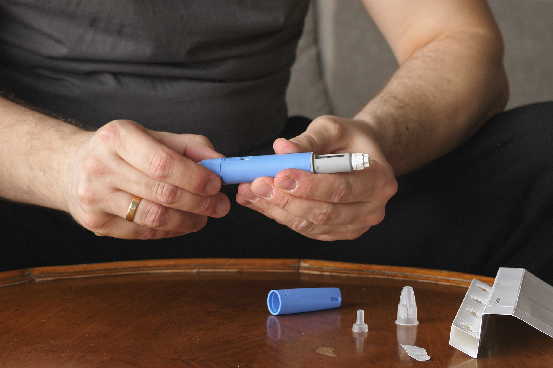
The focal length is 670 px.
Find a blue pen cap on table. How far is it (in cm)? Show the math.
Position in the image: (303, 300)
Endpoints: (267, 302), (341, 296)
Apparent size = sqrt((341 - 267)**2 + (302 - 296)**2) = 74 px
True size ~ 5.9 cm
Distance from the camera = focal length * true size / apparent size = 670 * 5.9 / 74 = 53.4 cm
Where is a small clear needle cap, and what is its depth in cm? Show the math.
Position in the image: (407, 307)
Endpoints: (407, 286), (407, 325)
Apparent size = 325 - 286 = 39 px
True size ~ 3.0 cm
Distance from the camera = focal length * true size / apparent size = 670 * 3.0 / 39 = 51.5 cm
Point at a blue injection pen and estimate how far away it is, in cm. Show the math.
Position in the image: (282, 162)
Endpoints: (202, 165), (368, 160)
Apparent size = sqrt((368 - 202)**2 + (165 - 160)**2) = 166 px
True size ~ 13.2 cm
Distance from the camera = focal length * true size / apparent size = 670 * 13.2 / 166 = 53.3 cm
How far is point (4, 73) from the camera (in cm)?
79.6
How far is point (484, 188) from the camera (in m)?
0.76
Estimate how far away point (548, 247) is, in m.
0.73
